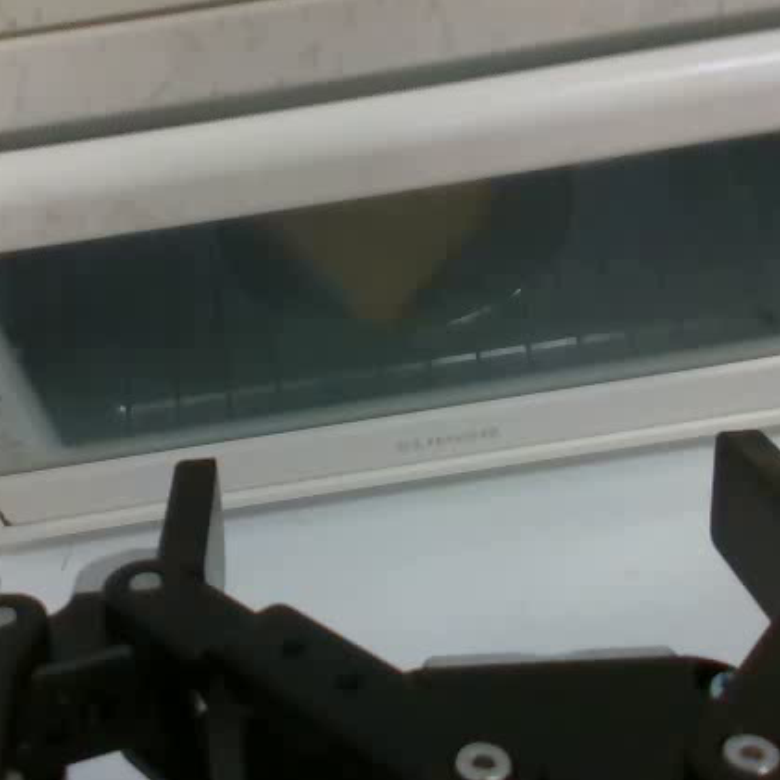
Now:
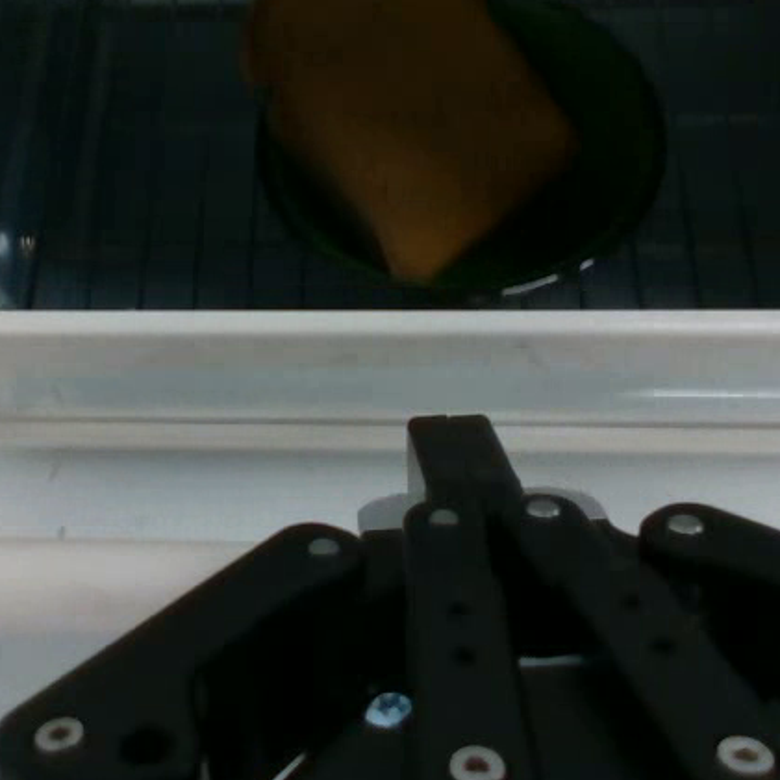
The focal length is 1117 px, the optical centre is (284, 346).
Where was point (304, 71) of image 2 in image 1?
hidden
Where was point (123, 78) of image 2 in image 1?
hidden
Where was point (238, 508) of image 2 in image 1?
[244, 567]
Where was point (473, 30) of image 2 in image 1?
hidden
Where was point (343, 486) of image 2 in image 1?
[338, 531]
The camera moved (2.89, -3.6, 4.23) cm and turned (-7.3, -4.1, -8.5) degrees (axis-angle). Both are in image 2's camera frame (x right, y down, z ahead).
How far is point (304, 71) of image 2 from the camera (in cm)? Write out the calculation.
Same point in image 1: hidden, so can't triangulate
Depth ≈ 45.2 cm
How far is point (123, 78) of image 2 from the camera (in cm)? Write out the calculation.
Same point in image 1: hidden, so can't triangulate
Depth ≈ 59.3 cm
